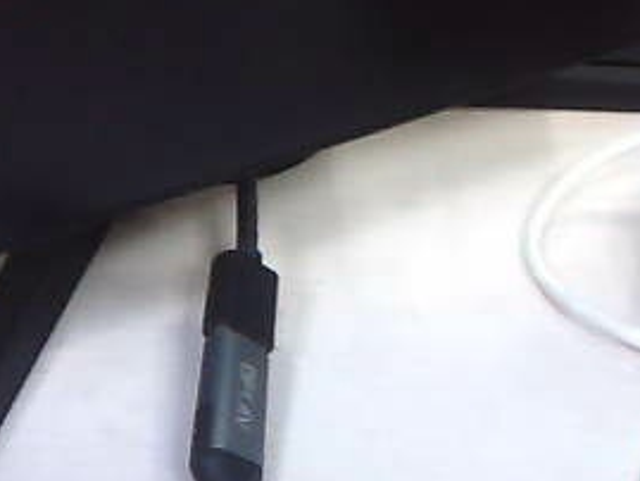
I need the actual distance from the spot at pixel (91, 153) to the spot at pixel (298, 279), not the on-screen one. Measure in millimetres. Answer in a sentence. The straight-line distance between the spot at pixel (91, 153) and the spot at pixel (298, 279) is 82 mm.
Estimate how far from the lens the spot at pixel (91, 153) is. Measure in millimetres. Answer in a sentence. The spot at pixel (91, 153) sits 288 mm from the camera.
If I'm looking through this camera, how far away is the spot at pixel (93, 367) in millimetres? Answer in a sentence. Relative to the camera, the spot at pixel (93, 367) sits at a depth of 315 mm.
